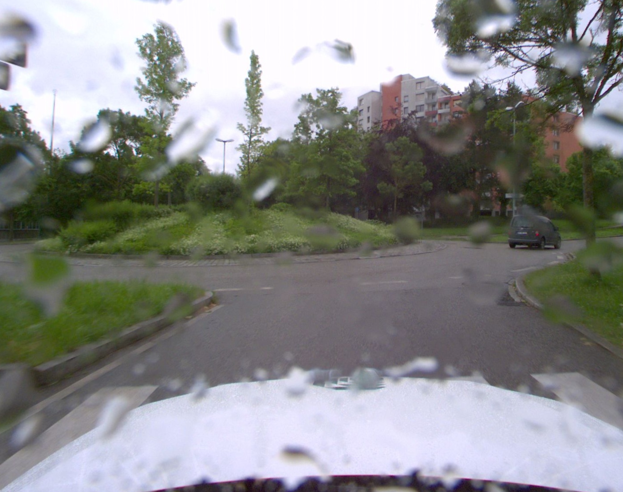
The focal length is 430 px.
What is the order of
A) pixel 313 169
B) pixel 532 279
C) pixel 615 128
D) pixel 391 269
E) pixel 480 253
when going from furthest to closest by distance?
pixel 313 169
pixel 480 253
pixel 391 269
pixel 532 279
pixel 615 128

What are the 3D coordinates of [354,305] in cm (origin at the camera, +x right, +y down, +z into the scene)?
(77, 101, 748)

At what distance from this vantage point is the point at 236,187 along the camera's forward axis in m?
22.4

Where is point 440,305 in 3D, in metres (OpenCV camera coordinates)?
(2.21, 0.99, 7.24)

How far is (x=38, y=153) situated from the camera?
32350mm

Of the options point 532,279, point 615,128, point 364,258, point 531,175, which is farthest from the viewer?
point 531,175

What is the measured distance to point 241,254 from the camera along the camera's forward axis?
1628cm

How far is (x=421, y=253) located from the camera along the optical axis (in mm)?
17164

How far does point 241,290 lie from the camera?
8.79 meters

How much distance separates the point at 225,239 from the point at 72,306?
11.7 meters

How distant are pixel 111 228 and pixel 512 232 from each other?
19.4 meters

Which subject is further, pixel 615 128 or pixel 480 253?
pixel 480 253

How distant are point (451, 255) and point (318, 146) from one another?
11542 millimetres

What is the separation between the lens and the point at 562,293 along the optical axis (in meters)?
7.66

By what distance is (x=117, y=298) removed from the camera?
625cm

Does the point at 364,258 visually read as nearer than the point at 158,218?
Yes

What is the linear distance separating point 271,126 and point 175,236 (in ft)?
22.8

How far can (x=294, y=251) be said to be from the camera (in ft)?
55.0

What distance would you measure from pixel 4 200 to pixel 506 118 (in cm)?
4222

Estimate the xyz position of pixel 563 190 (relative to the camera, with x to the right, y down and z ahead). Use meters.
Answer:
(29.81, -6.49, 48.18)

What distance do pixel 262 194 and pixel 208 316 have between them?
801 inches

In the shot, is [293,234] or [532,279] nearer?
[532,279]

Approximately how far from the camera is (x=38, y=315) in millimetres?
5456
